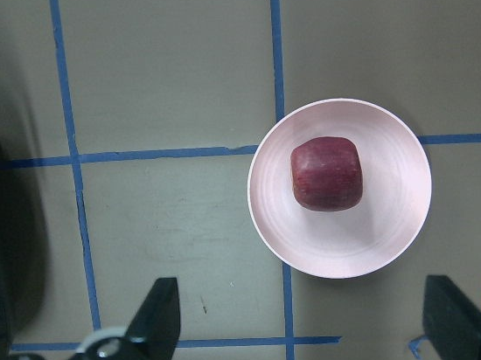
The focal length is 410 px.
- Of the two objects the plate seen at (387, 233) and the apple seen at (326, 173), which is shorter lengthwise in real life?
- The apple
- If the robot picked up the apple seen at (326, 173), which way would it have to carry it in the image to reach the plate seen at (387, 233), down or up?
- Down
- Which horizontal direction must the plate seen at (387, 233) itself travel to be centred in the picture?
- Left
